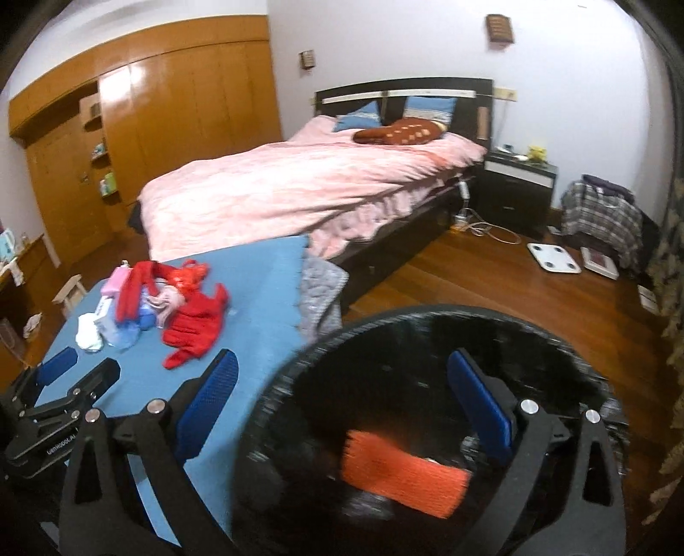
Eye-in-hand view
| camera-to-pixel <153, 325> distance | 32 centimeters. |
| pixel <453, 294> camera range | 105 centimeters. |
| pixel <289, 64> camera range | 242 centimeters. |
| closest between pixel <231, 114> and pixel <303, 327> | Pixel <303, 327>. |
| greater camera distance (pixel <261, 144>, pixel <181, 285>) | Pixel <261, 144>. |
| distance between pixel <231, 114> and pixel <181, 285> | 326 centimeters. |
